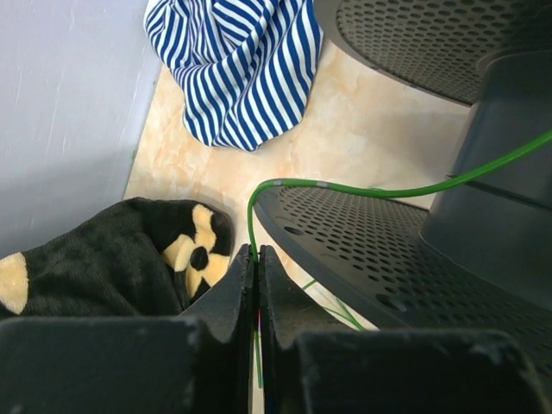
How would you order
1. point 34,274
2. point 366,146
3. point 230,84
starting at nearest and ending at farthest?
1. point 366,146
2. point 230,84
3. point 34,274

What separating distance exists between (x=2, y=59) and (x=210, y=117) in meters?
0.215

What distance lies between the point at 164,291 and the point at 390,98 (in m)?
0.275

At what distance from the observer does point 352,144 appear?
278 millimetres

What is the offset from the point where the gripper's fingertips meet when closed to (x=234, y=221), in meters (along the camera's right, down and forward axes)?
(-0.033, -0.006, 0.206)

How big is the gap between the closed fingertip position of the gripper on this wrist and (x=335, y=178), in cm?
15.4

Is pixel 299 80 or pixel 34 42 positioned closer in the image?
pixel 299 80

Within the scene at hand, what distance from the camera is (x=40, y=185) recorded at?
43.7cm

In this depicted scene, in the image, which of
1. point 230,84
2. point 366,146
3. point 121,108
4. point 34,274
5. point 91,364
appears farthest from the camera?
point 121,108

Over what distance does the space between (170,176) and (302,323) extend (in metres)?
0.363

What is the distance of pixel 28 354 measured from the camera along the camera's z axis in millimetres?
31

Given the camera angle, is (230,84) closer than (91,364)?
No

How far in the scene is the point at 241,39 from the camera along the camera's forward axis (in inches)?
11.49

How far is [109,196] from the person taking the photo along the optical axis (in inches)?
19.83

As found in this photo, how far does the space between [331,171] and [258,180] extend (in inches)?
2.91

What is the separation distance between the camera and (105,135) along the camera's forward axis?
1.498ft

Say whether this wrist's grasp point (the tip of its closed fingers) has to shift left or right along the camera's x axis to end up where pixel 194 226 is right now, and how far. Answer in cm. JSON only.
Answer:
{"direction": "left", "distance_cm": 7.5}

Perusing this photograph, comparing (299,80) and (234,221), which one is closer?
(299,80)

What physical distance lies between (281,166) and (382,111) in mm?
94

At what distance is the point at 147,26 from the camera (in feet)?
1.258

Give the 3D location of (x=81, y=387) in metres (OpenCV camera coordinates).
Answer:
(-0.016, 0.015, 0.030)

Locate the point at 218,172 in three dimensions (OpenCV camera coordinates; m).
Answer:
(-0.057, -0.034, 0.366)

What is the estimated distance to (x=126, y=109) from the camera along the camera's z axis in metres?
0.454

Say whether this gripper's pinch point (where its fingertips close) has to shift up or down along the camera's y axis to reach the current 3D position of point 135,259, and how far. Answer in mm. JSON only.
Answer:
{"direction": "down", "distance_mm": 34}

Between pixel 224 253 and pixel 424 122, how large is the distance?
0.674 feet

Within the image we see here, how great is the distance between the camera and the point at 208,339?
0.037m

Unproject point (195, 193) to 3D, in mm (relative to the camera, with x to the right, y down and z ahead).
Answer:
(-85, -14, 388)
